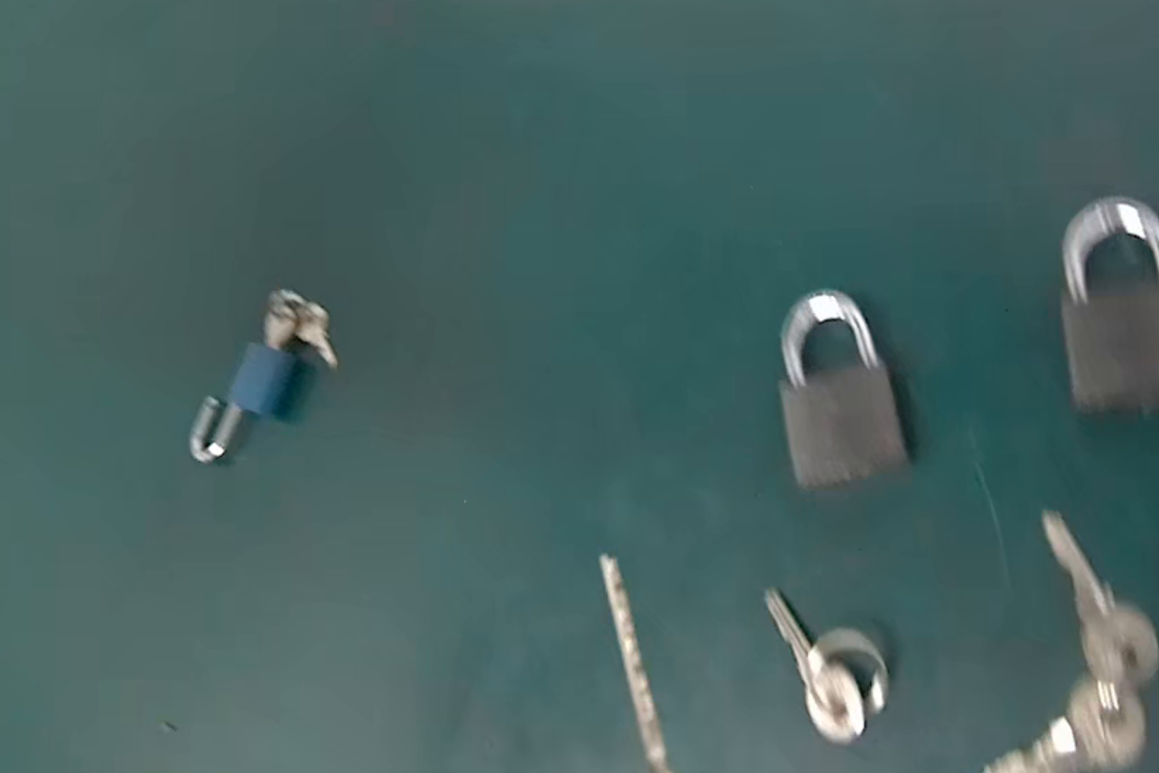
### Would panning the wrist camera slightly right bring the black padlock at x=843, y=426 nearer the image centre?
Yes

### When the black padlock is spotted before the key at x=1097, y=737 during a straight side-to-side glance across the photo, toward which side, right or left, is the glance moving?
Right

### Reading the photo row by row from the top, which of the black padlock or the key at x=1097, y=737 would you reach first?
The black padlock

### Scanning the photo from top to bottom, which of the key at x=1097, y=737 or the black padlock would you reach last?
The key

